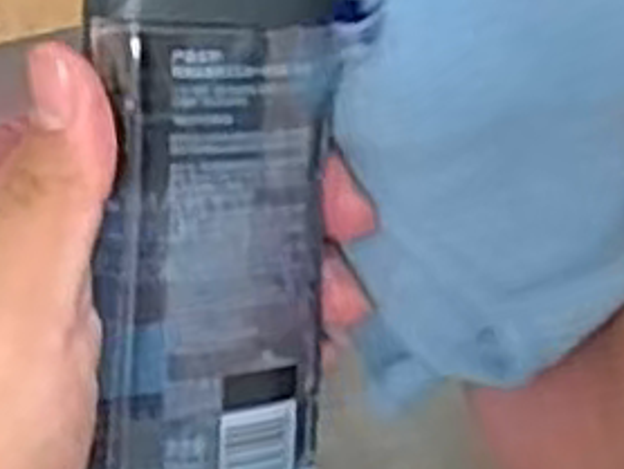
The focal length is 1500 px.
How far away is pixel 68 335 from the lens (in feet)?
1.078

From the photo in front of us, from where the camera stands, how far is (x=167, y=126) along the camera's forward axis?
13.39 inches

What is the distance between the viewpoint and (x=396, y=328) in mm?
379

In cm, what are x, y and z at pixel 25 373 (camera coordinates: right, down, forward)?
(-6.1, 3.0, 32.1)

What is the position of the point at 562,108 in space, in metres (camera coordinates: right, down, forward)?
(0.056, -0.028, 0.338)

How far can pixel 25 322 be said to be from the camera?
32.1cm

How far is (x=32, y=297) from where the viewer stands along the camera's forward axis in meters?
0.322

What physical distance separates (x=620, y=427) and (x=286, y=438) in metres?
0.081

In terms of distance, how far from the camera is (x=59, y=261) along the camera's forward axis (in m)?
0.327

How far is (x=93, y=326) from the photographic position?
0.338m

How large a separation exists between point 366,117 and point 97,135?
0.222ft

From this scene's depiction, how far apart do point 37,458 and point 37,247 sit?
46 mm

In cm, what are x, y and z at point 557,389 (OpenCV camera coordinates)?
(6.1, 3.8, 37.2)

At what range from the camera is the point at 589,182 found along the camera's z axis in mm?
342

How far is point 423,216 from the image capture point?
370 millimetres
